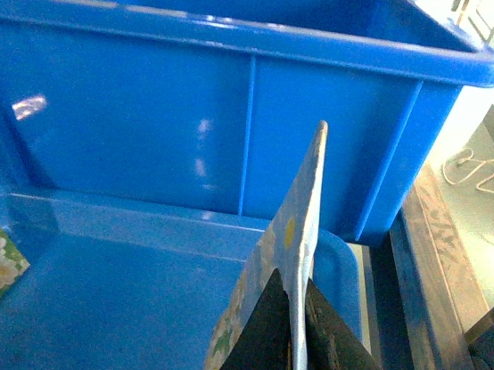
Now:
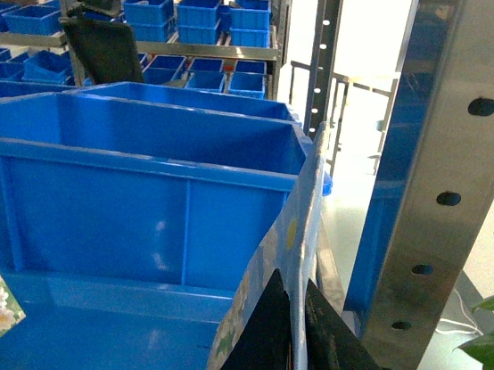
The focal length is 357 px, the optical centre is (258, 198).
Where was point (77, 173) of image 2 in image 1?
[72, 44]
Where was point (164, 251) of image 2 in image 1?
[214, 170]
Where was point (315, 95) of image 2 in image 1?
out of view
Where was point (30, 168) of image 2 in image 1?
out of view
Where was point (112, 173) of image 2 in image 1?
[128, 43]
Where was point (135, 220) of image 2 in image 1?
[169, 123]
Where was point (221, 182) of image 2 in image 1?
[312, 59]
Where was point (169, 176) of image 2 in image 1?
[223, 47]
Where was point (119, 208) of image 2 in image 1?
[145, 103]
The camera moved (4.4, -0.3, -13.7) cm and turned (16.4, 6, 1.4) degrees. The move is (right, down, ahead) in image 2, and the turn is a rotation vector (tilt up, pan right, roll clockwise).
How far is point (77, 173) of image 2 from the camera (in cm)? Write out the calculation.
Match in image 1: (72, 44)
Lens distortion: small
With the camera's turn undone = (72, 44) rotated by (-16.4, -6, -1.4) degrees = (36, 154)
Parallax in x = 36 - 77 = -41 px
Pixels from centre = 36 - 258 = -222 px
Depth = (focal length * move right - pixels from centre * move ahead) / parallax = (357 * 4.4 - (-222) * (-13.7)) / (-41) = (1570.8 - 3041.4) / (-41) = -1470.6 / (-41) = 35.9 cm
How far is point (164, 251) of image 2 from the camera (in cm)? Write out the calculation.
Match in image 1: (214, 170)
Lens distortion: small
With the camera's turn undone = (214, 170) rotated by (-16.4, -6, -1.4) degrees = (174, 275)
Parallax in y = 275 - 251 = 24 px
Pixels from centre = 275 - 198 = 77 px
Depth = (focal length * move down - pixels from centre * move ahead) / parallax = (357 * (-0.3) - 77 * (-13.7)) / 24 = (-107.1 - (-1054.9)) / 24 = 947.8 / 24 = 39.5 cm
